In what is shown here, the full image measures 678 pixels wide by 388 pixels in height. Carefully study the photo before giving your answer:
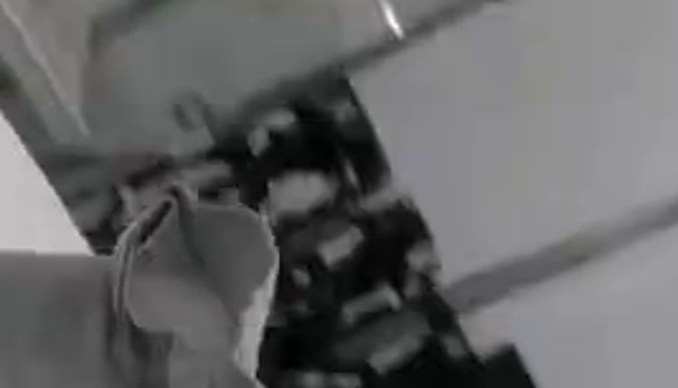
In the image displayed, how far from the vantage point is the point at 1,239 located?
1.594ft

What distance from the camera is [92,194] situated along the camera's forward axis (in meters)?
0.898

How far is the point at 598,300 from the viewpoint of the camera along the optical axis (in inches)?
88.08

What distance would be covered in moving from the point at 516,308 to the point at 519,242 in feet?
0.662

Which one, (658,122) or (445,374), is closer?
(445,374)

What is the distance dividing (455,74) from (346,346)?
23.07 inches

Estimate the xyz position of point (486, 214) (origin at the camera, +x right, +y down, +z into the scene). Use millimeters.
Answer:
(318, 49, 2011)

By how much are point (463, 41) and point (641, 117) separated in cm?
48.1

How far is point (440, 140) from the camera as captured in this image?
185.6 centimetres

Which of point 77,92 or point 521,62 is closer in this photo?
point 77,92

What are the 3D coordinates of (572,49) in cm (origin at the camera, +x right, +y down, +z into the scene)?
(45.0, -28.6, 182.7)

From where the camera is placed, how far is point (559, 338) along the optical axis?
227.9 cm

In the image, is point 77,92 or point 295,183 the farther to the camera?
point 295,183

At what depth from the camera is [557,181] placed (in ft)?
6.593

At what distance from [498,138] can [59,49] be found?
109.7cm

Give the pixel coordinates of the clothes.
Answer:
[196,282]

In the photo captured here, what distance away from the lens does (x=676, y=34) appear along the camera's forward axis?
187.8cm

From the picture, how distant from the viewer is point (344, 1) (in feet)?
3.287
